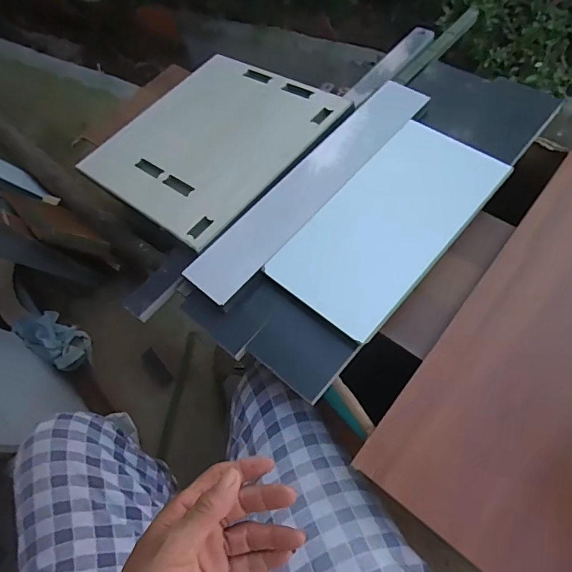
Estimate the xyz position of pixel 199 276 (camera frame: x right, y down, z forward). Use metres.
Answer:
(-0.099, -0.011, 0.503)

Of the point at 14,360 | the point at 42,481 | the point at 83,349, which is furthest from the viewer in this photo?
the point at 83,349

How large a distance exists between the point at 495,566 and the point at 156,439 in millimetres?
830

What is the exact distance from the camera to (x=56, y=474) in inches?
18.59

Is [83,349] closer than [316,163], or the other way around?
[316,163]

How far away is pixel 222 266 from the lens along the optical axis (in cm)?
50.6

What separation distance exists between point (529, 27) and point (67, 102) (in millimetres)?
1498

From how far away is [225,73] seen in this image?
0.717m

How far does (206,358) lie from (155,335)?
136 mm

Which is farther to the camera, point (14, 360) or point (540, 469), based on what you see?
point (14, 360)

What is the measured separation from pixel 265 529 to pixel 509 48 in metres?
1.523

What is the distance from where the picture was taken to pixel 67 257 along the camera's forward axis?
111.7 cm

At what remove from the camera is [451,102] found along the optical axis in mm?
634

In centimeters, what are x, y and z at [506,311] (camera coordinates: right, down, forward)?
(23.6, 2.7, 46.7)

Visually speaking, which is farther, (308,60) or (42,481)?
(308,60)

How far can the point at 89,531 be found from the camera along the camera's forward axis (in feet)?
1.442

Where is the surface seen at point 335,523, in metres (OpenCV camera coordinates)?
(0.045, 0.219, 0.403)

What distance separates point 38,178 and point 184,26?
3.112ft

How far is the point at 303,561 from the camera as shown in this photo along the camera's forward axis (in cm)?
38.7

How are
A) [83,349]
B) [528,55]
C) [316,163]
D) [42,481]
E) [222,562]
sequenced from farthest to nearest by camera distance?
[528,55] → [83,349] → [316,163] → [42,481] → [222,562]

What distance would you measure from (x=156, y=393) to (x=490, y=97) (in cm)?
90.3

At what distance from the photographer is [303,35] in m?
1.723

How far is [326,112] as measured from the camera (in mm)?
616
